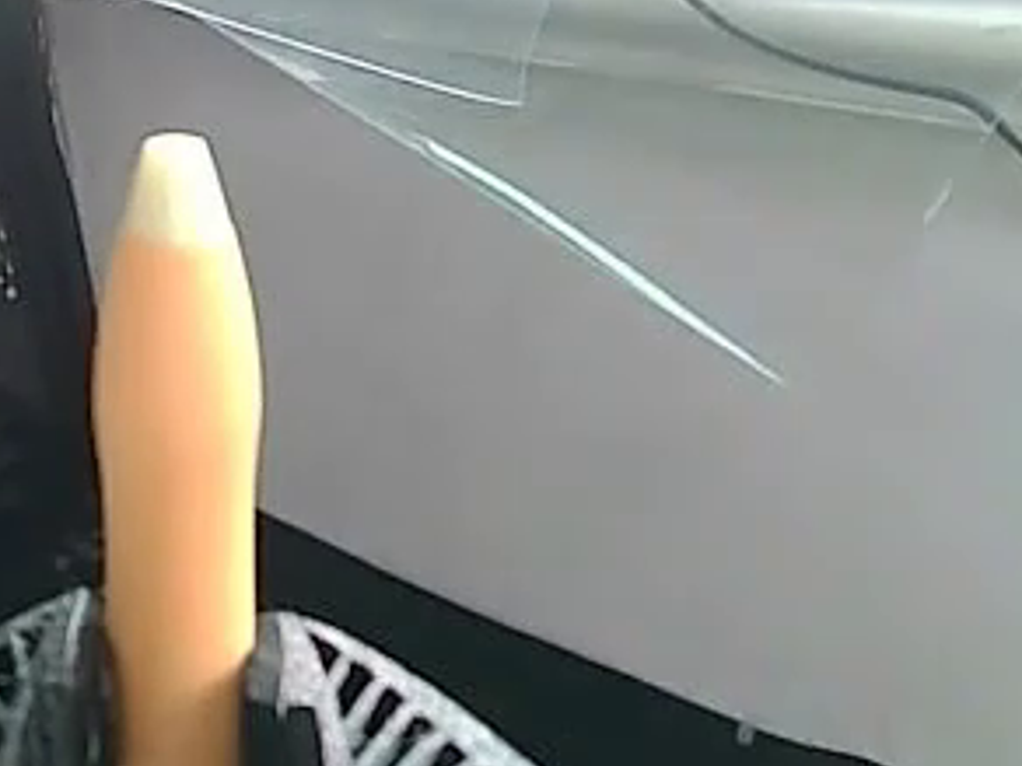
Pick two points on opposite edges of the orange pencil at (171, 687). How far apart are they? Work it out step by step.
True size ≈ 1.1 cm
Opposite edges: (110, 687), (243, 687)
Apparent size = 243 - 110 = 133 px
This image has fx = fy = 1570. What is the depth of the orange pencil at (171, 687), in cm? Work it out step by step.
Depth = focal length * true size / apparent size = 1570 * 1.1 / 133 = 13.0 cm
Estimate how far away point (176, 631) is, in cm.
12.9
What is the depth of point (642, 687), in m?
0.64
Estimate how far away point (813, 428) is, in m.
0.52
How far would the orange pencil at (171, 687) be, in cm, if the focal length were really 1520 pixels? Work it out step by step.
Depth = focal length * true size / apparent size = 1520 * 1.1 / 133 = 12.6 cm
